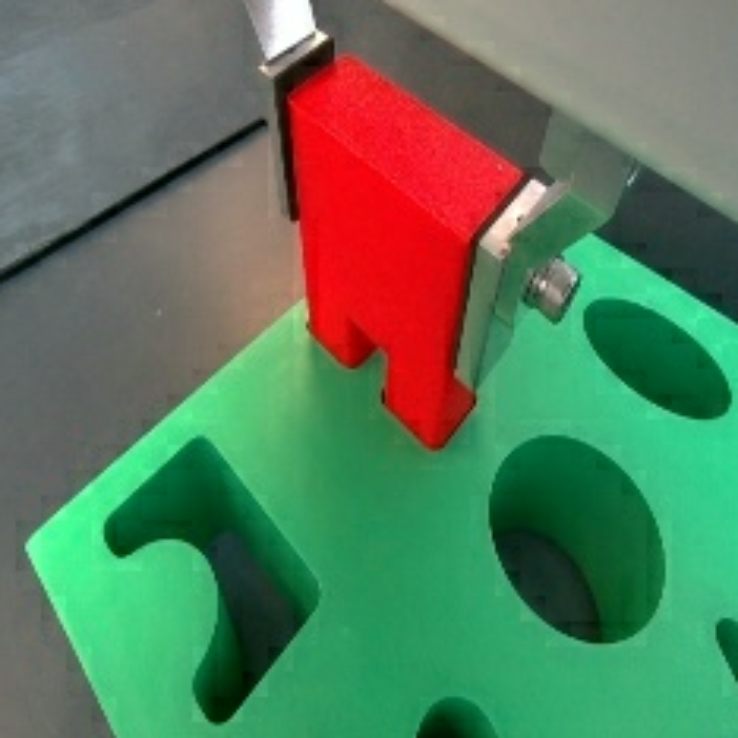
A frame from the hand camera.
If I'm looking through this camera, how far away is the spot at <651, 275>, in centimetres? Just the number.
20.3
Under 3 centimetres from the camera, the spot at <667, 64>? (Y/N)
N.
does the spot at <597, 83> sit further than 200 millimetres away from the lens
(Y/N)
N.
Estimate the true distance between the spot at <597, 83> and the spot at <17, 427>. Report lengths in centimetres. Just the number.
25.5
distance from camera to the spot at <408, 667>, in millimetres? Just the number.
126
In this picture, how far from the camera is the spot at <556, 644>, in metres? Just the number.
0.129
